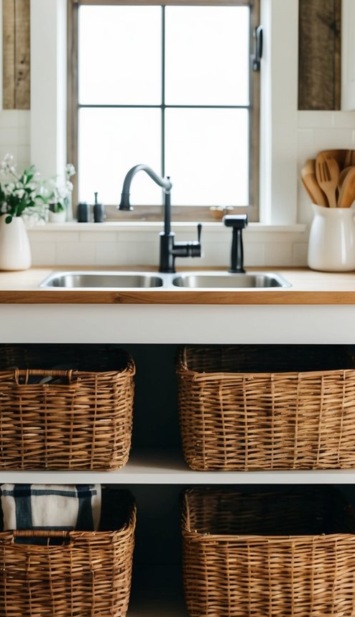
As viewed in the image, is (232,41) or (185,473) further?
(232,41)

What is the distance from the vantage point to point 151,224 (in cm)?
294

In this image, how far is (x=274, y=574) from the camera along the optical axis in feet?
7.48

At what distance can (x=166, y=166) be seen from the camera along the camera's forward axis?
121 inches

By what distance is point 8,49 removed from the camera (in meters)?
2.87

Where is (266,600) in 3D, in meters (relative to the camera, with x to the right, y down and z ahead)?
(0.24, 0.80, 2.30)

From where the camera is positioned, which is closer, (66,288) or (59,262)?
(66,288)

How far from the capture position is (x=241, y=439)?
7.47 ft

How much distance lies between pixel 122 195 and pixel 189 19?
88 centimetres

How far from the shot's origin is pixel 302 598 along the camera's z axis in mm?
2301

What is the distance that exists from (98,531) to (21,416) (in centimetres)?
38

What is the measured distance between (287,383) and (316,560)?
1.63 ft

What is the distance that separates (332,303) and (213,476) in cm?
59

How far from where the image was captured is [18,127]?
114 inches

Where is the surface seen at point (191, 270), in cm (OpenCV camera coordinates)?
(5, -14, 288)

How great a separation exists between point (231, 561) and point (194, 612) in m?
0.19

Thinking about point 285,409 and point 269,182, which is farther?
point 269,182

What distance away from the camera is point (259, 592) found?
2.29 m

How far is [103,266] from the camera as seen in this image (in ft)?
9.58

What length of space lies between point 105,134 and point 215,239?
602 mm

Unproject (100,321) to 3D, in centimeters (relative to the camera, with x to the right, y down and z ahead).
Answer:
(-22, 3, 224)
